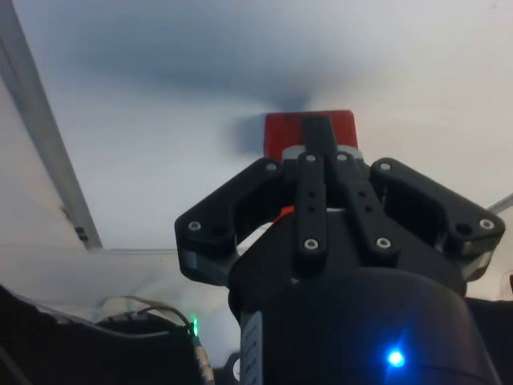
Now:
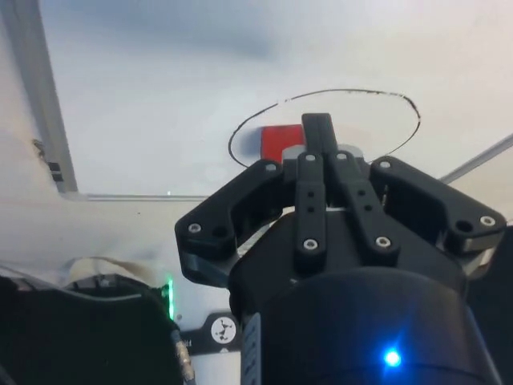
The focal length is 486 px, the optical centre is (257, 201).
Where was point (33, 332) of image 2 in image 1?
[69, 364]
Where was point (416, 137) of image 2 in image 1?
hidden
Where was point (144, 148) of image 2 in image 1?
[158, 214]
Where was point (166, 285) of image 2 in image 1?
[191, 324]
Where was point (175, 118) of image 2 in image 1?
[182, 191]
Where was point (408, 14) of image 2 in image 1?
[379, 111]
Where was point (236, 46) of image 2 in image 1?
[228, 139]
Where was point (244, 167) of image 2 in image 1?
hidden
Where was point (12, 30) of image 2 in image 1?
[34, 132]
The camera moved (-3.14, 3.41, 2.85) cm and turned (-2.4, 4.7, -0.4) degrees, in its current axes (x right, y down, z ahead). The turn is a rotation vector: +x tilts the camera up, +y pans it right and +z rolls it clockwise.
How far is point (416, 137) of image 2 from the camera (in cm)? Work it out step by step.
In image 1: hidden, so can't triangulate
Depth ≈ 40.5 cm
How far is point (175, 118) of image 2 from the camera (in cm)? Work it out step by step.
In image 1: (182, 191)
Lens distortion: small
Without the rotation = (182, 191) rotated by (2.4, -4.7, 0.4) degrees = (141, 170)
Shift in y = 170 - 118 = 52 px
Pixels from centre = 170 - 201 = -31 px
Depth = (focal length · move down - pixels from centre · move ahead) / shift = (486 · 3.41 - (-31) · 2.85) / 52 = (1657.26 - (-88.35)) / 52 = 1745.61 / 52 = 33.6 cm
